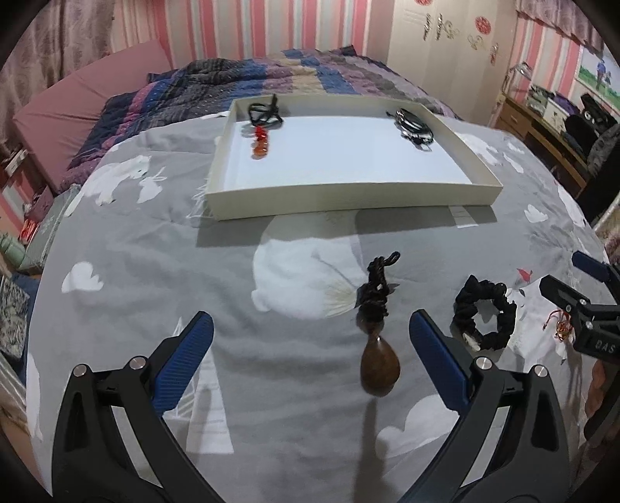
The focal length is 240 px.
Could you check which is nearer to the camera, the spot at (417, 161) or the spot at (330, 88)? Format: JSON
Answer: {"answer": "spot at (417, 161)"}
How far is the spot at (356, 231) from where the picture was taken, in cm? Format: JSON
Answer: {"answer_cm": 20.9}
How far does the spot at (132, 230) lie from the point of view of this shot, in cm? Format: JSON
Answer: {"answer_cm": 20.1}
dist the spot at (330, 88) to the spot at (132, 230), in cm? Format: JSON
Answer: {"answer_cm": 120.6}
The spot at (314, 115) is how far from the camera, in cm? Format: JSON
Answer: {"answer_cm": 34.8}
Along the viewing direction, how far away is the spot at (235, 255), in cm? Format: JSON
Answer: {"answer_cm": 19.0}
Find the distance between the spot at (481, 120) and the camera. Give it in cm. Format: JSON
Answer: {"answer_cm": 209.3}
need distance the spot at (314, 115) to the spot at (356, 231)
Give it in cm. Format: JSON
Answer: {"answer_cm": 24.6}
